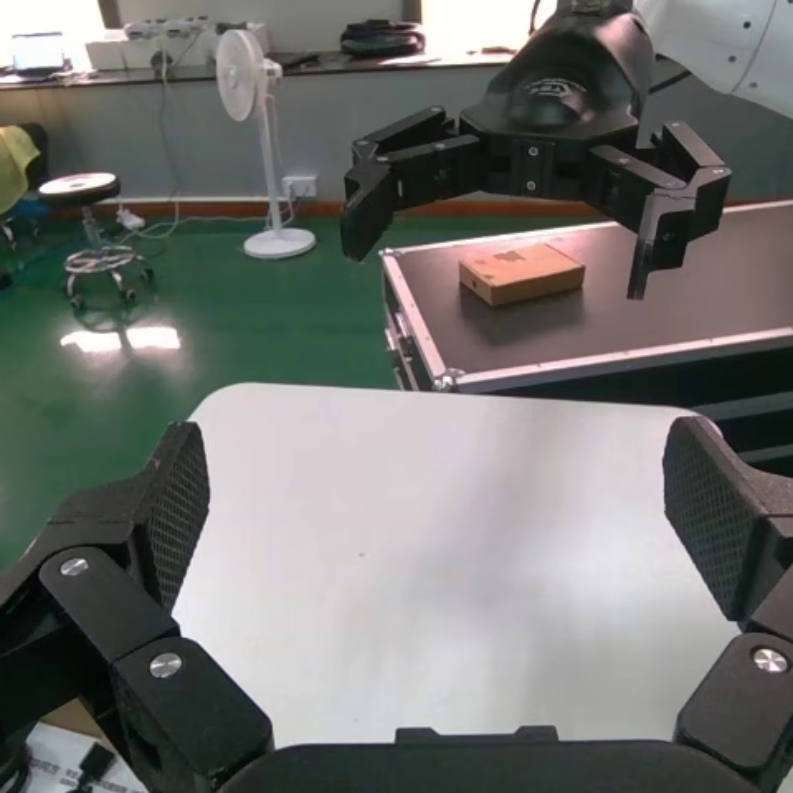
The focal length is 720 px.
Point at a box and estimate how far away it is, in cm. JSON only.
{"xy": [511, 276], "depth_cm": 161.3}
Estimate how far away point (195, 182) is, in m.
3.668
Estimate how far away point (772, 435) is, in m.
1.589
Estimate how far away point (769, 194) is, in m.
3.264
